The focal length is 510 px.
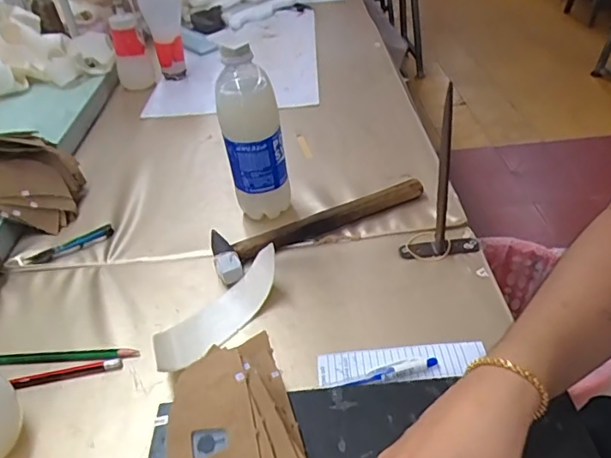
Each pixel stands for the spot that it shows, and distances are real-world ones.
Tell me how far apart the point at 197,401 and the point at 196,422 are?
18 mm

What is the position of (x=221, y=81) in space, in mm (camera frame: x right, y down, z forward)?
(-86, -152, 531)

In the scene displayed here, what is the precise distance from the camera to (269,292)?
49.6cm

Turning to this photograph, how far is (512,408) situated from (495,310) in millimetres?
214

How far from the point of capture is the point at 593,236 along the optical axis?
37.8 centimetres

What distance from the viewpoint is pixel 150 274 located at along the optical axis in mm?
548

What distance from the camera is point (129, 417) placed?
41.4 centimetres

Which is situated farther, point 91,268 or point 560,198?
point 560,198

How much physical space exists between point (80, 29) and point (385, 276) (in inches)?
34.67

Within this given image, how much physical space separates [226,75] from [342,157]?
22.8 cm

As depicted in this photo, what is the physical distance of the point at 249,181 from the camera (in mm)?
569

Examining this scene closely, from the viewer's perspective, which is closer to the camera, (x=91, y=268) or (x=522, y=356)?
(x=522, y=356)

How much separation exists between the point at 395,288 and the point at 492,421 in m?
0.234

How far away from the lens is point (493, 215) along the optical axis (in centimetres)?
167.9

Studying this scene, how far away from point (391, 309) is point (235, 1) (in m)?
1.002

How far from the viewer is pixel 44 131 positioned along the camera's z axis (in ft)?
3.169

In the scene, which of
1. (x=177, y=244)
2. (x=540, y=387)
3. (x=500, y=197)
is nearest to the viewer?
(x=540, y=387)

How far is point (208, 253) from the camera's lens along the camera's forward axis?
0.579 meters

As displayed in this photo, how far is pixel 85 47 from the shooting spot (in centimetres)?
89.8

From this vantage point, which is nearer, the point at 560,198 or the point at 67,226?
the point at 67,226

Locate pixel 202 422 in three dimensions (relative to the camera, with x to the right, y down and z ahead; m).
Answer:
(-0.067, 0.125, 0.332)

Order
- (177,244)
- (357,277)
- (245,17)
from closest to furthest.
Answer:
(357,277) < (177,244) < (245,17)

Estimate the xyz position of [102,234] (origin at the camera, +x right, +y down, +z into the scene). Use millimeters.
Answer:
(-241, 7, 609)
